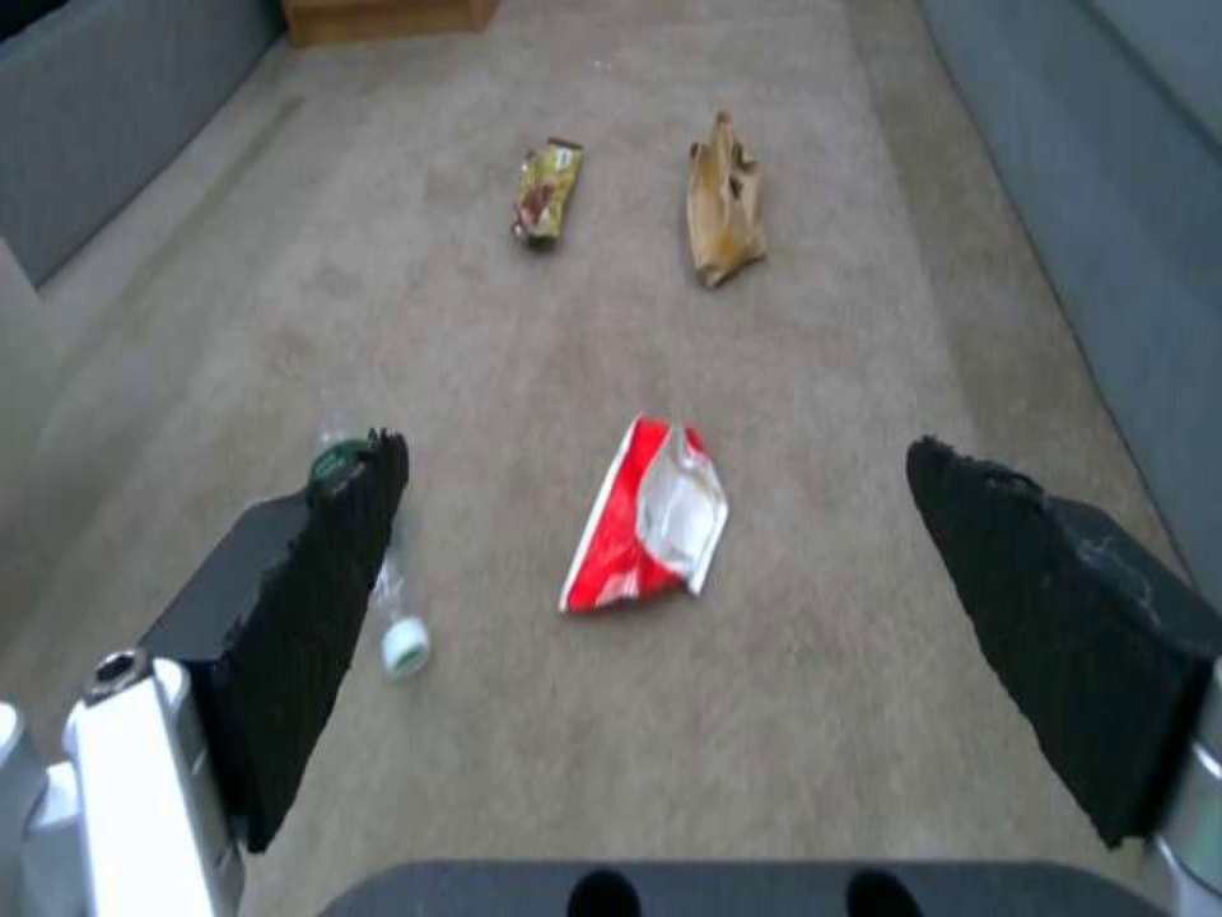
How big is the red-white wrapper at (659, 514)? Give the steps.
Actual span ~ 13.2 cm
Edge pixels: (627, 598), (692, 429)
Apparent span = sqrt((692 - 627)**2 + (598 - 429)**2) = 181 px
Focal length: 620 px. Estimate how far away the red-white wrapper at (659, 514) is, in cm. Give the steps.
Depth = focal length * actual span / apparent span = 620 * 13.2 / 181 = 45.2 cm
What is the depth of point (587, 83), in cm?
101.4
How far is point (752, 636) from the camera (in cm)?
44.3
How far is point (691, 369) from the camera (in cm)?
60.5
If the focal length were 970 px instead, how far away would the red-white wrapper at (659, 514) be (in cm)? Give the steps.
Depth = focal length * actual span / apparent span = 970 * 13.2 / 181 = 70.7 cm
